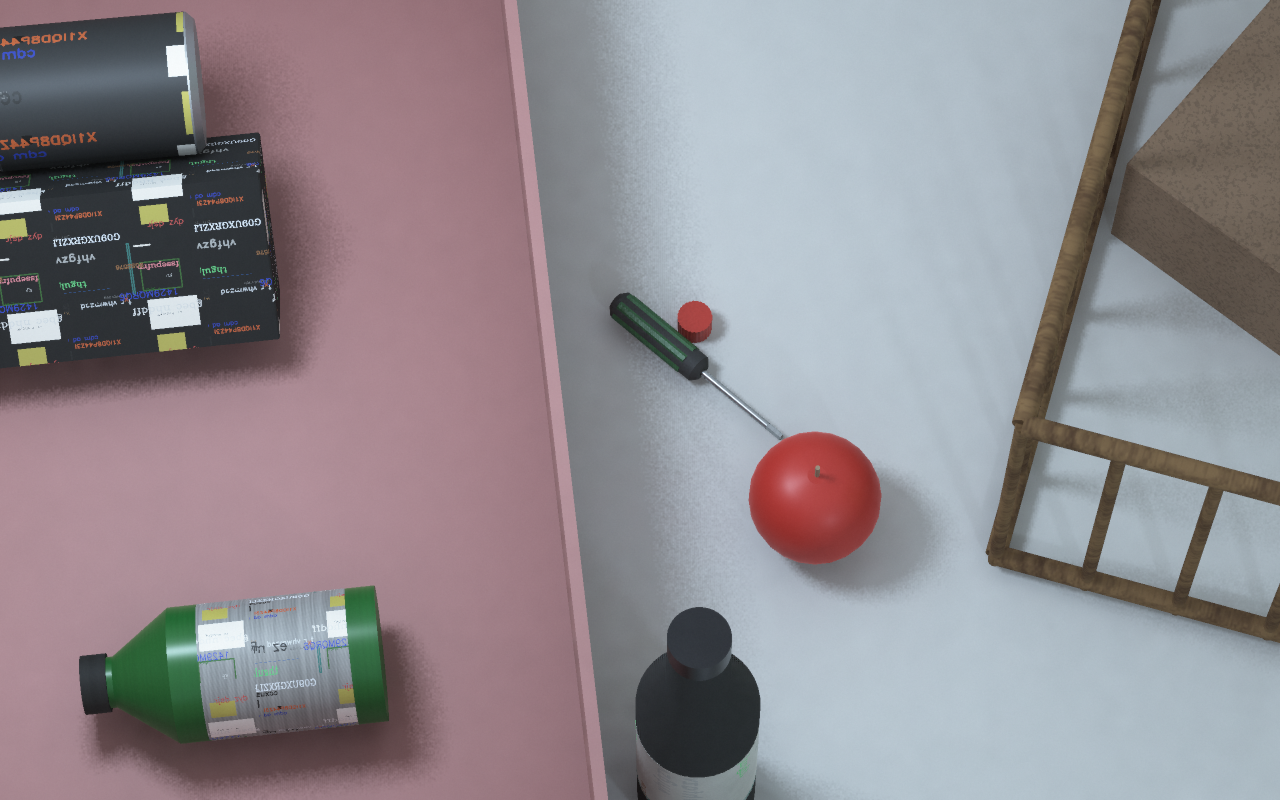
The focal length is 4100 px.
The scene depth at the screwdriver at (x=673, y=348) is 2.2 m.
The estimated depth of the bottle at (x=248, y=667) from the camera is 2.0 m.
In the real scene, the bottle at (x=248, y=667) and point (x=413, y=224) are separated by 0.3 m, point to point.
The camera is separated from point (x=51, y=544) by 2.1 m.
The scene depth at point (x=413, y=224) is 2.2 m.
The distance from the camera to point (x=1220, y=155) is 2.1 m.
The range from the camera to point (x=1189, y=736) is 2.1 m.
The scene depth at point (x=1158, y=702) is 2.1 m.
